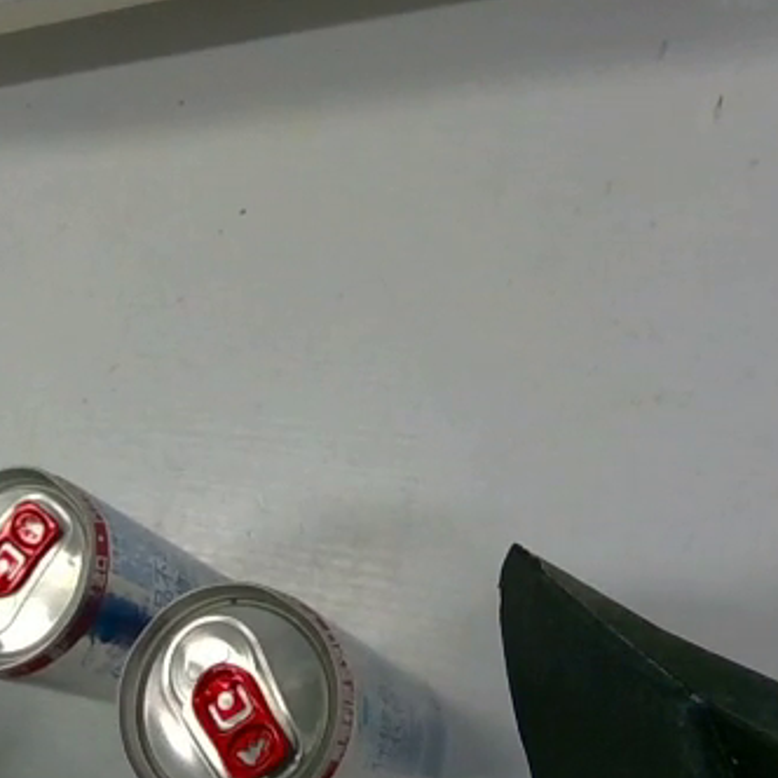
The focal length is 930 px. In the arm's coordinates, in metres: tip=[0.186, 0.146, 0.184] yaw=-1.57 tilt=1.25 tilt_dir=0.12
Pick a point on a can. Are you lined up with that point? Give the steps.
Can: at (263, 713)
Going straight down, the gripper lands at: (326, 629)
Gap right in the picture ~ -0.012 m
Gap up in the picture ~ -0.017 m
Picture right, in the arm's axes = (cos(yaw), sin(yaw)) = (cos(-1.57), sin(-1.57)) = (0.001, -1.000)
Picture up, in the arm's axes = (-sin(yaw), cos(yaw)) = (1.000, 0.001)
Move = gap right * picture right + gap up * picture up = -0.012 * (0.001, -1.000) + (-0.017) * (1.000, 0.001) = (-0.017, 0.012) m
Goal = tip + move = (0.186, 0.146) + (-0.017, 0.012) = (0.169, 0.158) m
Distance to move = sqrt((-0.017)**2 + 0.012**2) = 0.021 m
Lined up (within 0.02 m)? 0.021 >= 0.02, so no
